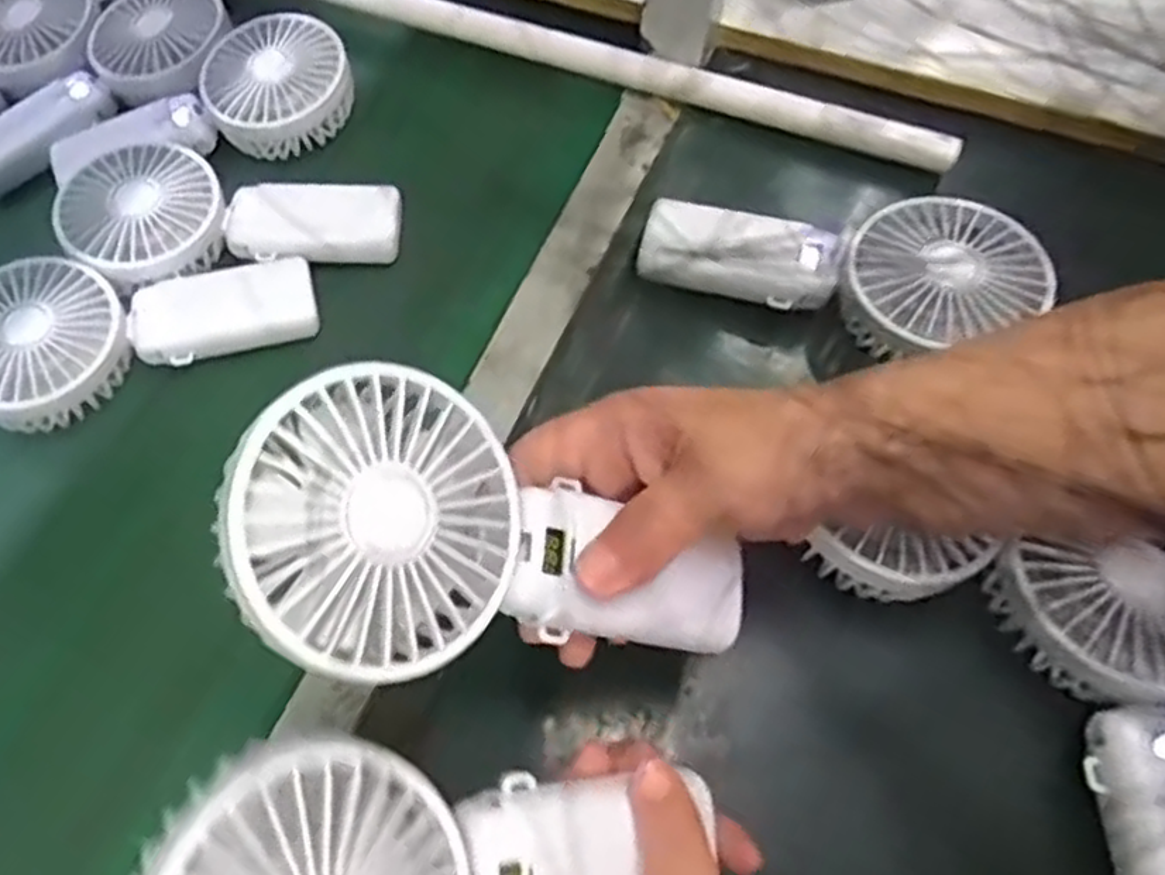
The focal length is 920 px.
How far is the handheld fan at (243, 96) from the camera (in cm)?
55.3
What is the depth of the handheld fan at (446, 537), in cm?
29.0
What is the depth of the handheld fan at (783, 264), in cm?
45.3
